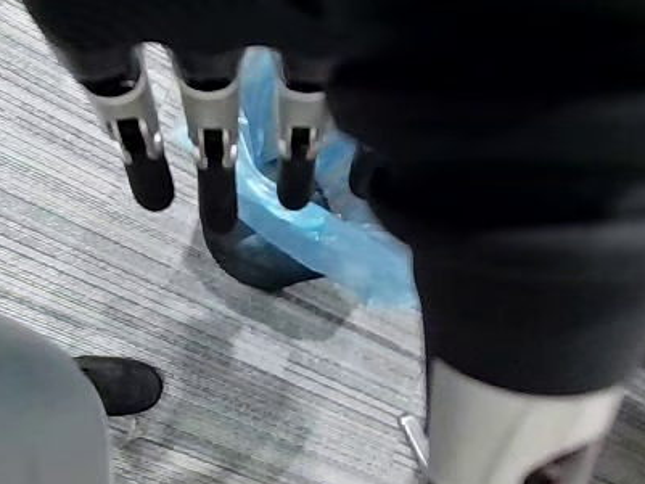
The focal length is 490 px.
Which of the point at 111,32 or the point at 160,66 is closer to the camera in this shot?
the point at 111,32

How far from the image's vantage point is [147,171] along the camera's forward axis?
155mm

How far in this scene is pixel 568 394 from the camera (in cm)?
6.3

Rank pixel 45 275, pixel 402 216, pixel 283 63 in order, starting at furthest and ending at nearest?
1. pixel 45 275
2. pixel 283 63
3. pixel 402 216

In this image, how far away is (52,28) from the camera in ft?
0.241

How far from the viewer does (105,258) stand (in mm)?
542

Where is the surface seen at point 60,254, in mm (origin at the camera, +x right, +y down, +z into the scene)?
(-296, 13, 522)

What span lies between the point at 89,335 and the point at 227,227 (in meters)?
0.419

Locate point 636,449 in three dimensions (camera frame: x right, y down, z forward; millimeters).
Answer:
(498, 334, 801)

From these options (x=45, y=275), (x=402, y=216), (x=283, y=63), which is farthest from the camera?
(x=45, y=275)

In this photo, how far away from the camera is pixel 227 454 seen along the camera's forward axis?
1.806 ft

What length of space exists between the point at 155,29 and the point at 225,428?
0.556m

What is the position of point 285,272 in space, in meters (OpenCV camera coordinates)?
(-0.044, 0.036, 0.578)

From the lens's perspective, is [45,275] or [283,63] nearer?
[283,63]

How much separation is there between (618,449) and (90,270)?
0.825 m

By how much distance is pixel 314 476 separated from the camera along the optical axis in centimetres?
58.7

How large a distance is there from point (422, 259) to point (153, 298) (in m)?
0.538

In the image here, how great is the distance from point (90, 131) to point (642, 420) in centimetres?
92.8

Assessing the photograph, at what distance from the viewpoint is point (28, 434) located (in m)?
0.132

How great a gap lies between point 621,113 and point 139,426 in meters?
0.569

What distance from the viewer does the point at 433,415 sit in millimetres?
76

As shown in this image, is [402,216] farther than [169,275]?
No

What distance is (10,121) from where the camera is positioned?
21.03 inches
